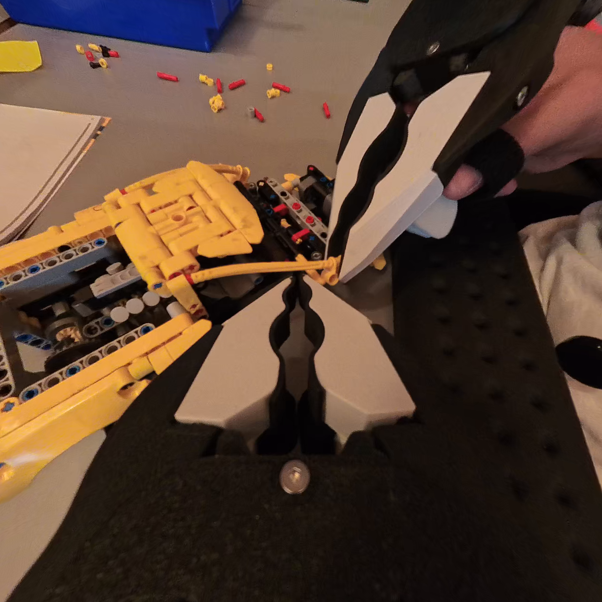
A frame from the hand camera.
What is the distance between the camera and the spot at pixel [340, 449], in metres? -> 0.14 metres.
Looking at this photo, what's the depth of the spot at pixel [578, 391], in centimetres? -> Approximately 16 centimetres.
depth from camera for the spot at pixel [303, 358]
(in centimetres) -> Somewhere near 16 centimetres.
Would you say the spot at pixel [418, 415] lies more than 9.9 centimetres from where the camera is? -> no
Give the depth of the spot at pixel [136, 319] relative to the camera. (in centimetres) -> Estimated at 12 centimetres.
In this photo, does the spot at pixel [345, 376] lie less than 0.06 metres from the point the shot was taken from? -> no
